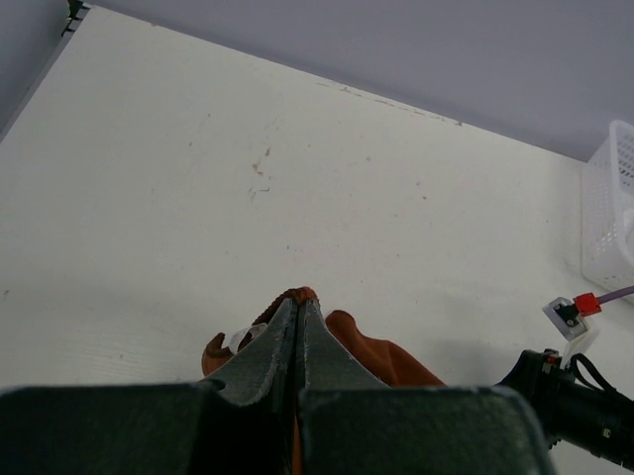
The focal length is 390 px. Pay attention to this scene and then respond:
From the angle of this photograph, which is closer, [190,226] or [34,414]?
[34,414]

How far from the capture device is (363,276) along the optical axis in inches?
20.28

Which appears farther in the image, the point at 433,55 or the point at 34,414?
the point at 433,55

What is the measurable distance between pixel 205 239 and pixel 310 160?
204 mm

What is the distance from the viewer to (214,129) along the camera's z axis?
0.554 meters

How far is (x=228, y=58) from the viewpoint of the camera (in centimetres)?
62.9

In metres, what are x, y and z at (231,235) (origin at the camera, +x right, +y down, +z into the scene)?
(-0.116, -0.007, 0.486)

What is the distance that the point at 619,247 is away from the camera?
545 mm

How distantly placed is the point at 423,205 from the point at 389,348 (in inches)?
9.81

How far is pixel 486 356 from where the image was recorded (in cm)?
51.5

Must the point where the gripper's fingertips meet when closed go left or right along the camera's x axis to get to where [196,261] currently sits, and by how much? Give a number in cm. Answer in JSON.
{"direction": "left", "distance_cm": 14.2}

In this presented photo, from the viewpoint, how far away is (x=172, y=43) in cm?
60.9

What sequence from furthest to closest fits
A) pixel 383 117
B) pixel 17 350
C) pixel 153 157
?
pixel 383 117, pixel 153 157, pixel 17 350

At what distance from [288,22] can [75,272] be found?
1.572 feet

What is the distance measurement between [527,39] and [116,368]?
73.1 cm

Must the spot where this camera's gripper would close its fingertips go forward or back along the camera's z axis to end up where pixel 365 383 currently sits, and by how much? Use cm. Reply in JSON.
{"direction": "back", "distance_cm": 7.4}

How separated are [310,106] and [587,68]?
472 millimetres

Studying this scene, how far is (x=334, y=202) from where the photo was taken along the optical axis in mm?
558

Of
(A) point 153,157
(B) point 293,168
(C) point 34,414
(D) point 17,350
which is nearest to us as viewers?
(C) point 34,414

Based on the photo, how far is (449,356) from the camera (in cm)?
49.9

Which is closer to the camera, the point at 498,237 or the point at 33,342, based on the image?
the point at 33,342

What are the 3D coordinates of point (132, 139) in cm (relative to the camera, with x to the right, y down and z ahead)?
(-25.3, -13.5, 50.7)

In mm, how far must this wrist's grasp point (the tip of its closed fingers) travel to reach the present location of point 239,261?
337

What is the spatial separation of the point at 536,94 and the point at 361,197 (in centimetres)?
40.3

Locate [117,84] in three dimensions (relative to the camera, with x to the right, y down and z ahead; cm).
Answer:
(-29.2, -22.1, 54.1)

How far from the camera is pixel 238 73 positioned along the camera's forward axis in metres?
0.619

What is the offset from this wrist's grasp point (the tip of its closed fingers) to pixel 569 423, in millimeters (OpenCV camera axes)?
(232, 142, 199)
